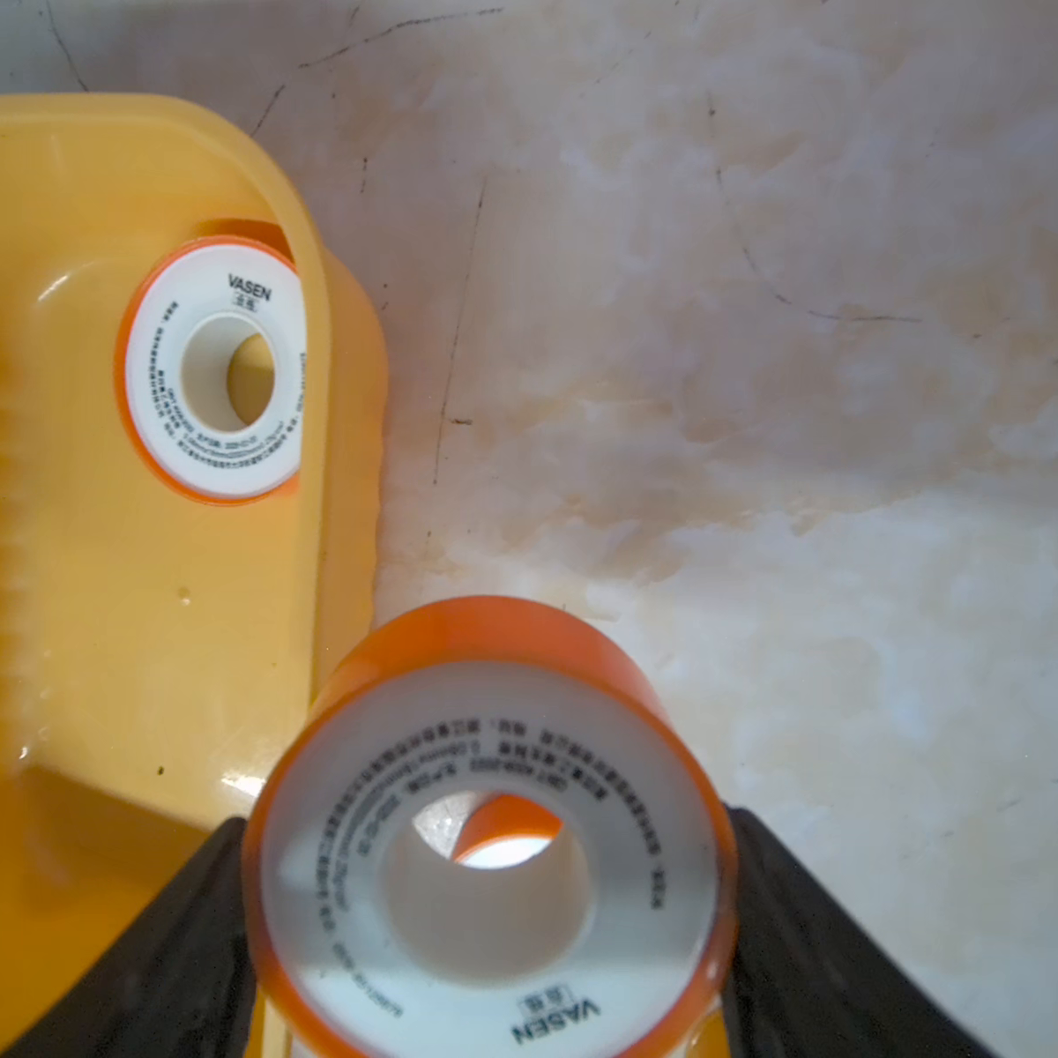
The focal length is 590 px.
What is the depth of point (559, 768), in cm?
7.1
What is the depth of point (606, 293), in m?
0.17
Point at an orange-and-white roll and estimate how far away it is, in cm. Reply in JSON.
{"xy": [569, 953], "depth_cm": 7.4}
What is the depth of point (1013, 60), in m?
0.15
